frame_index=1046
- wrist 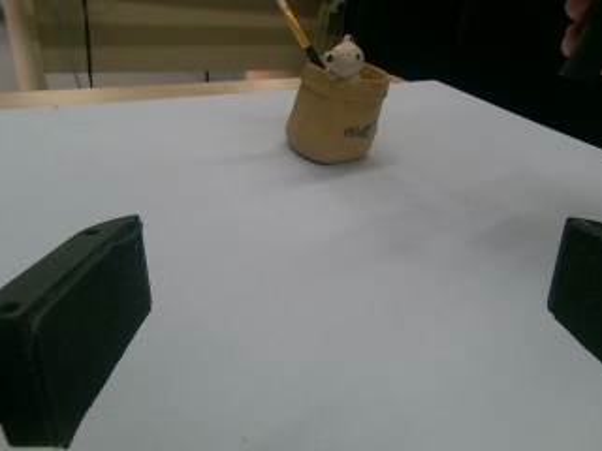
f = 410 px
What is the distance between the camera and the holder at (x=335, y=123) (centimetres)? around 34.4 centimeters
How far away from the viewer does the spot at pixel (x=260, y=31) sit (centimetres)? around 174.3 centimeters
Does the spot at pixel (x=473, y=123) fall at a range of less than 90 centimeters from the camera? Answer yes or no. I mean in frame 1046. yes
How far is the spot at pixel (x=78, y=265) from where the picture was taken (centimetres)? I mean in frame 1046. around 7.0 centimeters
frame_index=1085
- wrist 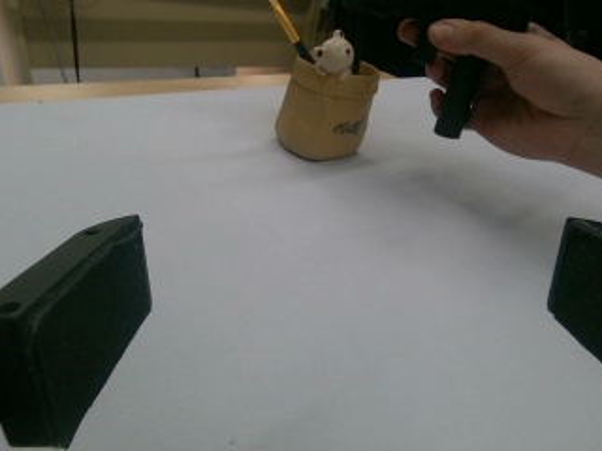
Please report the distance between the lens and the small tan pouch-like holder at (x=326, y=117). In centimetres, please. around 34.0 centimeters
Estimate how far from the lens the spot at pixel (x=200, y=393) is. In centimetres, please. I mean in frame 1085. around 16.9 centimeters
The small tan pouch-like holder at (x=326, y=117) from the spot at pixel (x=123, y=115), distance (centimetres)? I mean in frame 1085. around 18.5 centimeters
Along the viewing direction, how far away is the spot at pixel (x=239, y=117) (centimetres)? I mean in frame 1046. around 42.4 centimeters
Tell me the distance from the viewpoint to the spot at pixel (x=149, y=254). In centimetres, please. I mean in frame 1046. around 23.3 centimeters
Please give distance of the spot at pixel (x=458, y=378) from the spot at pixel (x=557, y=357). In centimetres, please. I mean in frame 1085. around 6.8 centimeters
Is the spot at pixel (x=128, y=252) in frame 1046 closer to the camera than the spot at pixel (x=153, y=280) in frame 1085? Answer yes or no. yes
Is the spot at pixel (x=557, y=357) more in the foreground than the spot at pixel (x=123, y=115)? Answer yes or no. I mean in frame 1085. yes
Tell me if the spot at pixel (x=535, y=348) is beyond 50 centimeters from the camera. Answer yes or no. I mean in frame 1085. no
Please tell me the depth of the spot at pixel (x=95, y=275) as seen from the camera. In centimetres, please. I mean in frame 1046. around 7.2 centimeters
